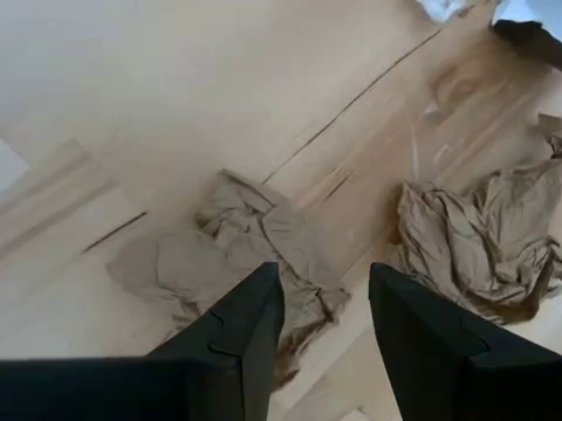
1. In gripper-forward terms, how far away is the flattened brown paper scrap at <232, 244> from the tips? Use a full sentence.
To be level with the flattened brown paper scrap at <232, 244>, the gripper must still advance 2.8 centimetres.
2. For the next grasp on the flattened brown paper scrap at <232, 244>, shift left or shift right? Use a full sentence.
With the gripper as reference, the flattened brown paper scrap at <232, 244> sits to the left.
